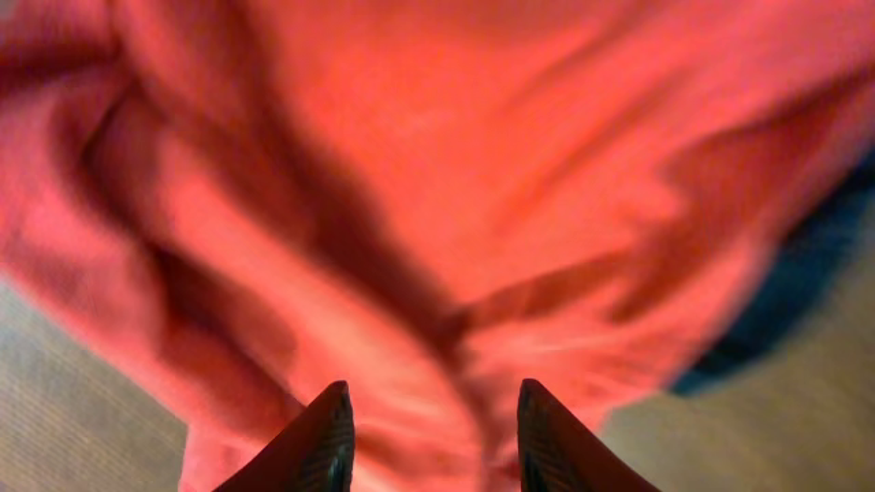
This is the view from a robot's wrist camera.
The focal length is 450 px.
forward gap from the jaw tips along the approach axis to the navy garment at pixel (x=818, y=246): 96 mm
end effector advance needed to reach the cloth at pixel (x=429, y=200): 90 mm
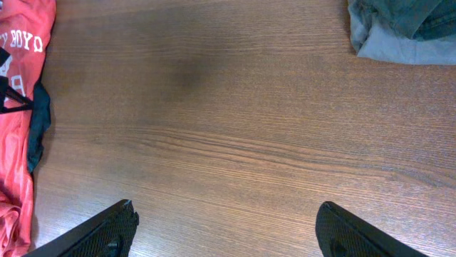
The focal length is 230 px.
forward gap from the jaw tips along the approach axis to the grey garment at pixel (x=380, y=45): 239 mm
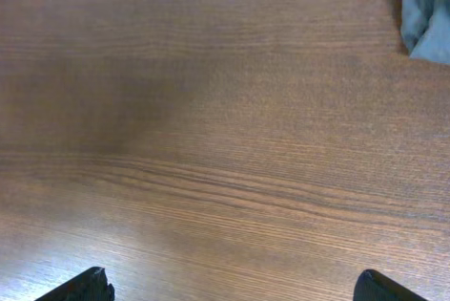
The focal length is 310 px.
forward gap from the jaw tips along the approach axis to the grey garment at pixel (x=445, y=39): 220 mm
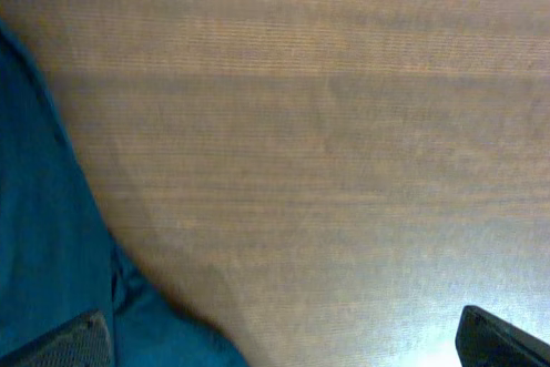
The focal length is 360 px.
forward gap from the jaw tips along the approach axis to the navy garment at pixel (x=32, y=266): 95 mm
